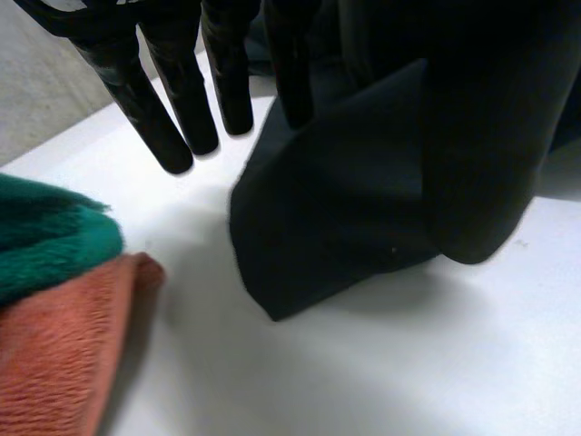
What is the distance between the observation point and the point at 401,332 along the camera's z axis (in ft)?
0.573

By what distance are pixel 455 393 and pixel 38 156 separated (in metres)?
0.557

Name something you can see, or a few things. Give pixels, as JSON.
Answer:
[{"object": "orange-brown terry cloth", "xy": [54, 353]}]

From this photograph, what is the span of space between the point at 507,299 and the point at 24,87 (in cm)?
61.3

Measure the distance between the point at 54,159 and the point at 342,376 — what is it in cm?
47.1

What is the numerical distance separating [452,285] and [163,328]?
0.166 meters

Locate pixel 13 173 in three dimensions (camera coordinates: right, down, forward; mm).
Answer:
(-366, -63, 465)

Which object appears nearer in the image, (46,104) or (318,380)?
(318,380)

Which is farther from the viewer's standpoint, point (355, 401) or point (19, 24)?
point (19, 24)

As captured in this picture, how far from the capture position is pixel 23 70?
19.09 inches

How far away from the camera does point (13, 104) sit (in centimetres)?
48.5

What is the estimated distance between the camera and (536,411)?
14.0cm

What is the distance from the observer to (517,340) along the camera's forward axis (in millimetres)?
160

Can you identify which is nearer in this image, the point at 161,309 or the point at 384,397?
the point at 384,397

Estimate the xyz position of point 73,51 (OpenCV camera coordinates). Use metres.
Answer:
(-0.321, -0.251, 0.522)

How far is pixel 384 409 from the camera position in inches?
6.04

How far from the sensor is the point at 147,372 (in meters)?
0.194

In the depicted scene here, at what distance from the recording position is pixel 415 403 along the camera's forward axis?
0.152 metres
